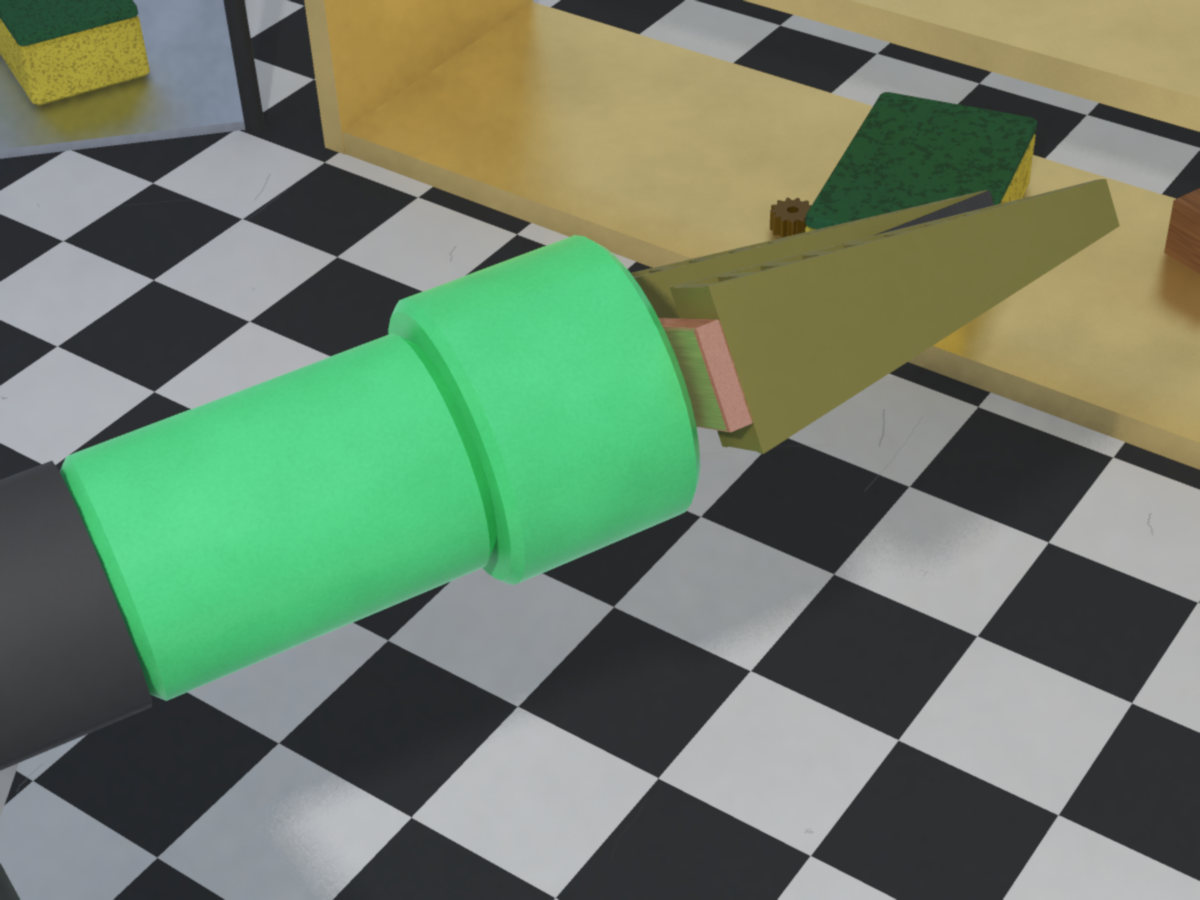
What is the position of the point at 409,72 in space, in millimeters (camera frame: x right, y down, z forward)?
(-97, -192, 1009)

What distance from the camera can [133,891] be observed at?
2.114 ft

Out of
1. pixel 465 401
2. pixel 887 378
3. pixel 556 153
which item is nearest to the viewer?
pixel 465 401

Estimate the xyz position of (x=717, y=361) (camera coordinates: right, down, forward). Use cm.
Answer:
(2.3, -1.8, 39.6)

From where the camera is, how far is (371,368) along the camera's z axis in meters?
0.40

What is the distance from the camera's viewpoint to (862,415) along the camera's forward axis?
81.8cm

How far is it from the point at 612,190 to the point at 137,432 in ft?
1.81

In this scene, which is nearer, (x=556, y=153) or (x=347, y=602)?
(x=347, y=602)

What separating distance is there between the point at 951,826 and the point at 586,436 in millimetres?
307

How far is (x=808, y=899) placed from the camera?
0.63m

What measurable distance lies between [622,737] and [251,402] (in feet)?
1.04

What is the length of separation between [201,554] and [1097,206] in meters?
0.21

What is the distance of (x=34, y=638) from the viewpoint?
0.37 meters

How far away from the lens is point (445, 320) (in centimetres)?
40.4

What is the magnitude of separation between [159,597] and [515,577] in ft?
0.25

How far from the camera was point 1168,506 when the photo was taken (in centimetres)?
77.0

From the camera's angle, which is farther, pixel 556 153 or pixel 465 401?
pixel 556 153

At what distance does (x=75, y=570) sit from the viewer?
37.6 centimetres

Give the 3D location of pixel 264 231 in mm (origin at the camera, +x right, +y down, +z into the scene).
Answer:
(-159, -103, 938)

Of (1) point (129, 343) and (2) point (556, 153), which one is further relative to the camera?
(2) point (556, 153)

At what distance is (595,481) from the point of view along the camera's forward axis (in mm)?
405

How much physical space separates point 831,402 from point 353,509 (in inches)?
3.95

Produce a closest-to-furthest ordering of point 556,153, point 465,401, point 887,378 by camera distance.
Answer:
point 465,401, point 887,378, point 556,153
